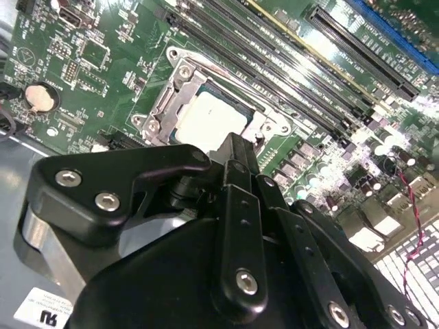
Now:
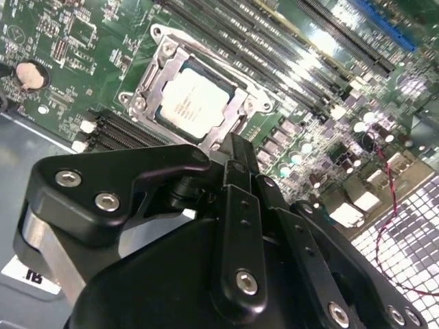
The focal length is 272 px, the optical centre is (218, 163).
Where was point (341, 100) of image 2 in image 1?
[362, 123]
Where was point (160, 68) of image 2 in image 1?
[176, 90]
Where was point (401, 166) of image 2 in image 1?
[423, 189]
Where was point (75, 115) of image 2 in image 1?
[85, 137]
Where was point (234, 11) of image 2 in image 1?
[254, 34]
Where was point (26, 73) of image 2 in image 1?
[35, 95]
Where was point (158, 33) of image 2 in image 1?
[174, 55]
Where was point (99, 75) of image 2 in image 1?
[112, 97]
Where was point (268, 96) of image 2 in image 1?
[286, 119]
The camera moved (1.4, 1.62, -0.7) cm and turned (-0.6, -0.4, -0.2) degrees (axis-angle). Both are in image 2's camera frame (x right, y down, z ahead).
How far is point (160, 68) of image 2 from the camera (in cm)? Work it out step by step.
In image 1: (176, 90)
Lens distortion: small
With the camera's turn undone = (176, 90) rotated by (0.6, 0.4, 0.2) degrees = (178, 87)
Shift in y = 87 − 68 = 19 px
Pixels from centre = 87 − 163 = -76 px
Depth = (focal length × move down − pixels from centre × move ahead) / shift = (272 × 1.62 − (-76) × (-0.7)) / 19 = (440.64 − 53.2) / 19 = 387.44 / 19 = 20.4 cm
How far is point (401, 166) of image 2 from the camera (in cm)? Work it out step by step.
In image 1: (423, 189)
Lens distortion: small
With the camera's turn undone = (423, 189) rotated by (0.6, 0.4, 0.2) degrees = (426, 187)
Shift in x = 426 − 401 = 25 px
Pixels from centre = 426 − 218 = 208 px
Depth = (focal length × move right − pixels from centre × move ahead) / shift = (272 × 1.4 − 208 × (-0.7)) / 25 = (380.8 − (-145.6)) / 25 = 526.4 / 25 = 21.1 cm
